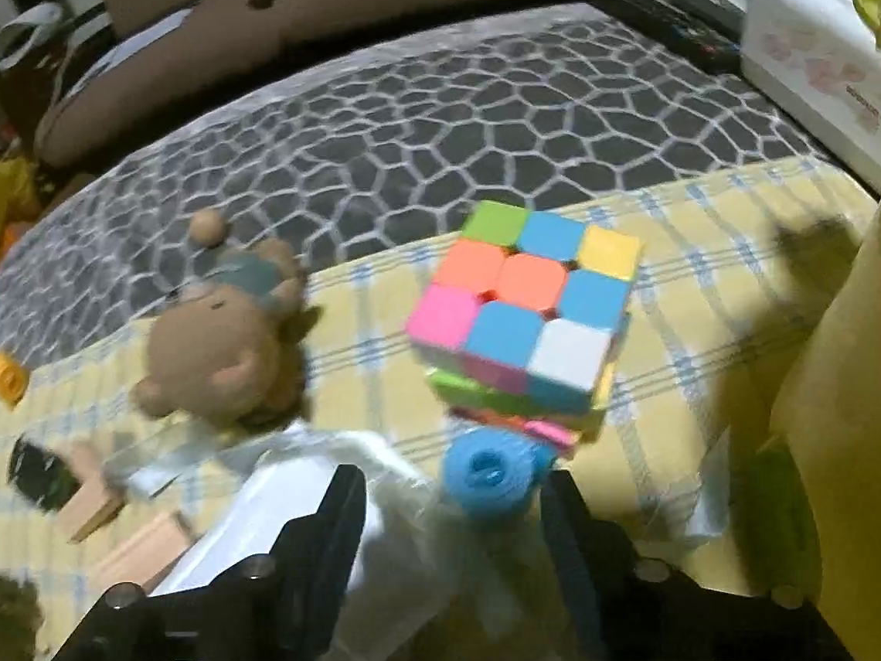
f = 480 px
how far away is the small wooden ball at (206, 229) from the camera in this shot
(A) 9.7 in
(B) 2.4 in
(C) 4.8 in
(A) 9.7 in
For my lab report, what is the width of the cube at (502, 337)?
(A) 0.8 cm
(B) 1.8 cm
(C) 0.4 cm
(B) 1.8 cm
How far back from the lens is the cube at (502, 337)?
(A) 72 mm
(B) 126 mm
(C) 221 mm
(B) 126 mm
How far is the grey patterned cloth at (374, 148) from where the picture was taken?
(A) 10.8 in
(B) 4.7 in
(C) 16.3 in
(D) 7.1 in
(A) 10.8 in
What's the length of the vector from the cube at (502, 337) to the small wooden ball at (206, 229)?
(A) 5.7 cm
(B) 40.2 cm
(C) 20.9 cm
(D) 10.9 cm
(C) 20.9 cm
